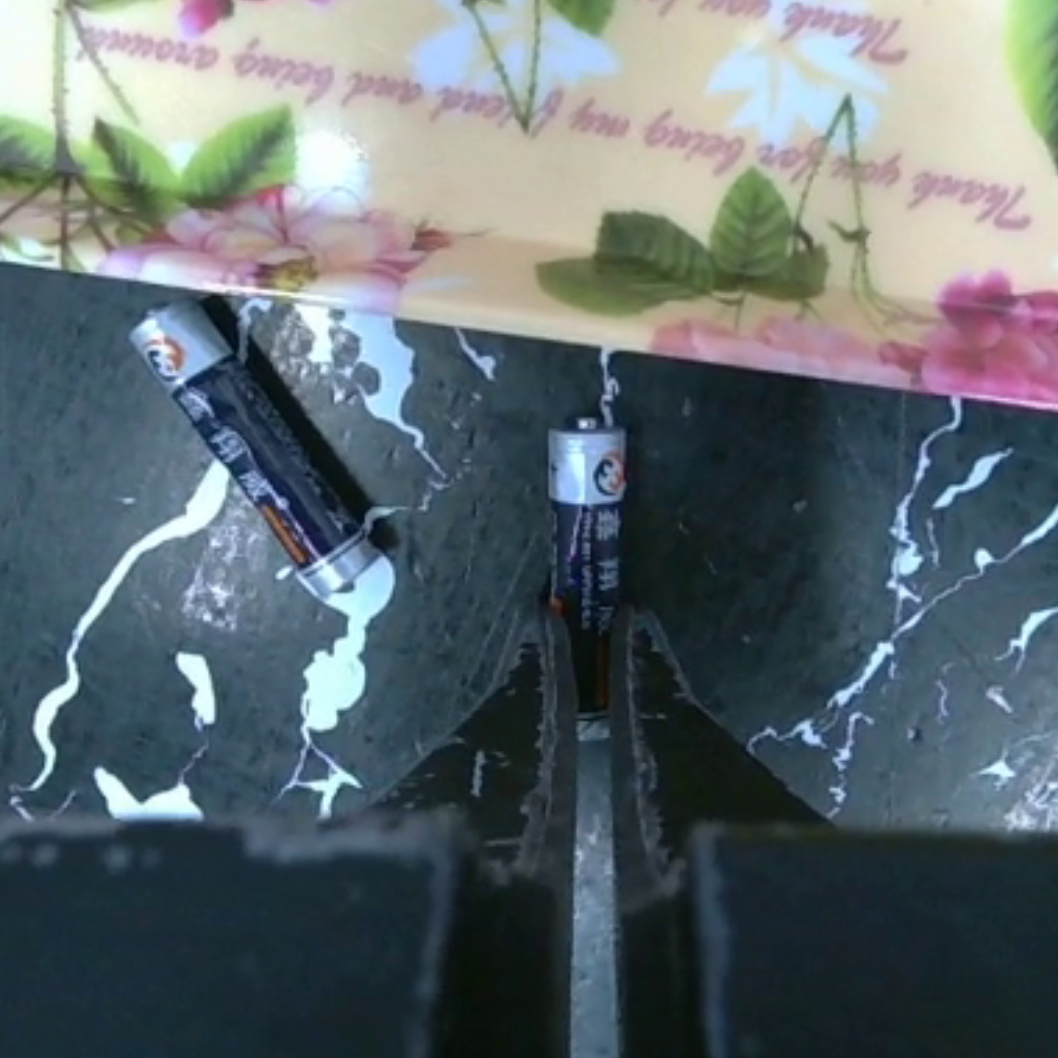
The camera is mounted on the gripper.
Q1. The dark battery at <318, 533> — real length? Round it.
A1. 4 cm

